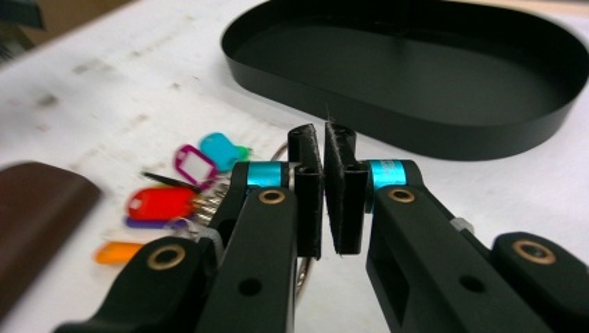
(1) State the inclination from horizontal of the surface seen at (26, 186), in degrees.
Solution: roughly 3°
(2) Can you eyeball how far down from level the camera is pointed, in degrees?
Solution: roughly 48°
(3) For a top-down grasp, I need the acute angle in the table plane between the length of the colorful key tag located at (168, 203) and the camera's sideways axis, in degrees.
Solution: roughly 3°
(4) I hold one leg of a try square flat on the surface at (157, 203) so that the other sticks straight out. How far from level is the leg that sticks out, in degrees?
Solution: roughly 67°
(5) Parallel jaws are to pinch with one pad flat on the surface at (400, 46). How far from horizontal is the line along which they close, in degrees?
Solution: roughly 89°
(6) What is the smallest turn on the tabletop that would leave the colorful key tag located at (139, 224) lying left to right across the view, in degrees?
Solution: roughly 6°
